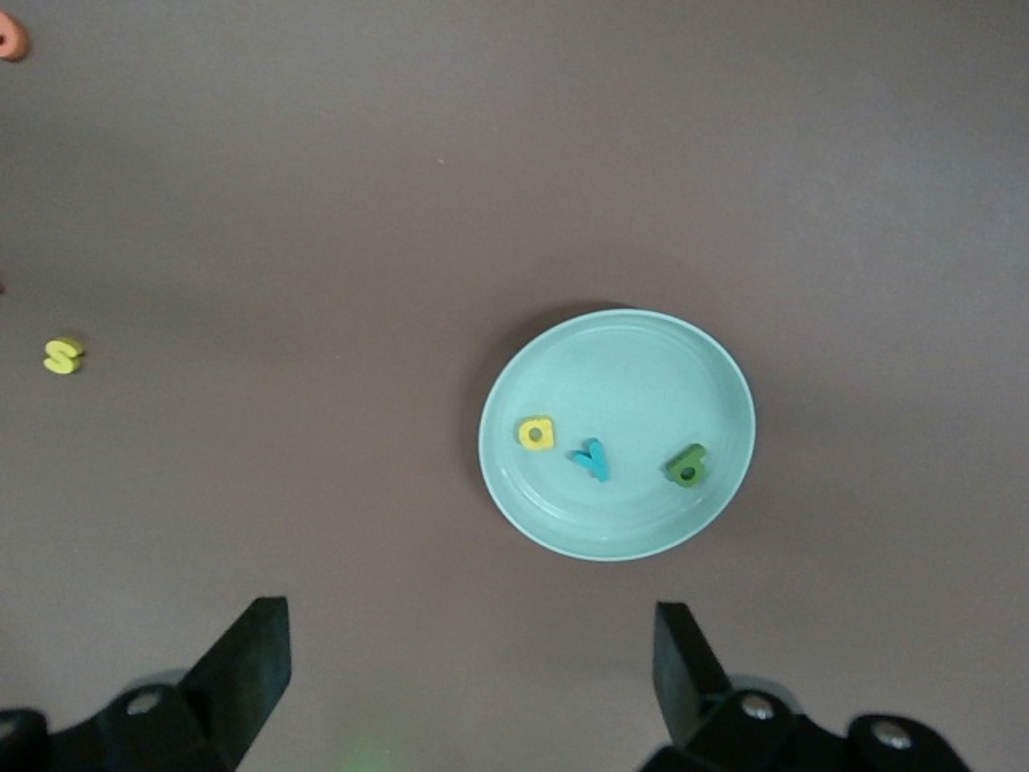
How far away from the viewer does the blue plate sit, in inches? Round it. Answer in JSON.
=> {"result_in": 18}
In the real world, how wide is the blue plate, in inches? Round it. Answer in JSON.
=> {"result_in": 8}
